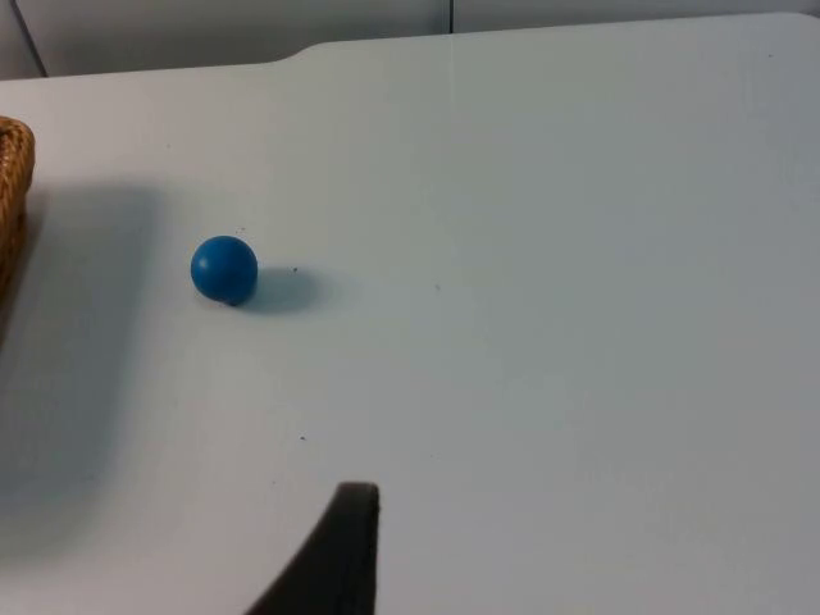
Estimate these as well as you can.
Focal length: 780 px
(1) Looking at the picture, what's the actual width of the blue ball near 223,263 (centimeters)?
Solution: 4.1 centimeters
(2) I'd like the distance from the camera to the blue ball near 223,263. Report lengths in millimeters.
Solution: 488 millimeters
